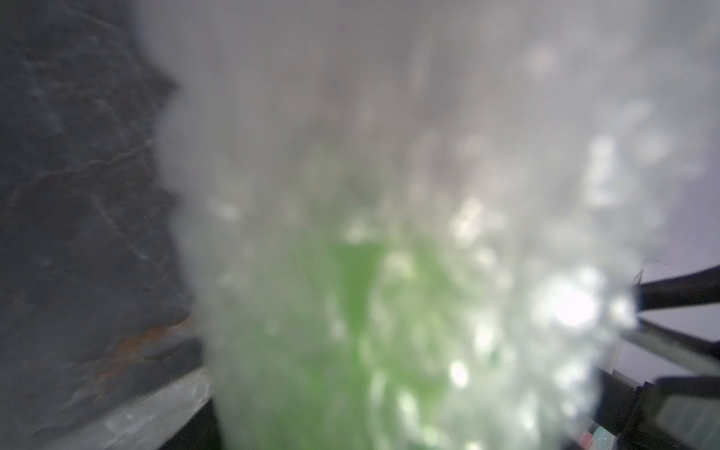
Prompt: Are the camera and the surface at <80, 167> separated by more than 1 inch?
Response: Yes.

Prompt: Report the depth value at the surface at <89, 198>.
Response: 2.8 inches.

Prompt: Tell me the distance between the camera and the surface at <98, 64>.
Response: 2.6 inches.

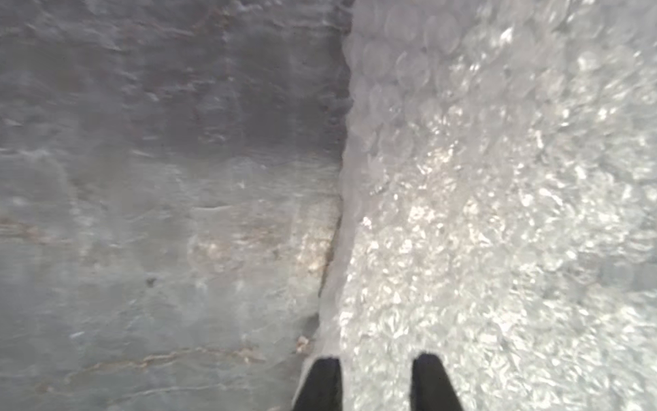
Prompt: Are the camera and the surface at <198, 383> separated by more than 3 inches?
Response: Yes.

Prompt: Report the depth value at the surface at <47, 112>.
Response: 5.3 inches.

Prompt: Tell me the distance between the camera and the surface at <126, 59>.
Response: 5.1 inches.

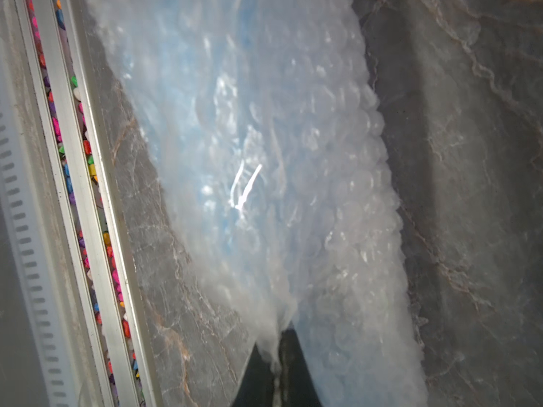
Prompt: Are the camera and the surface at <487, 128> separated by more than 10 inches?
Response: No.

Prompt: Report the depth value at the surface at <77, 95>.
Response: 7.9 inches.

Prompt: Tell me the distance between the camera and the surface at <540, 92>.
Response: 4.5 inches.

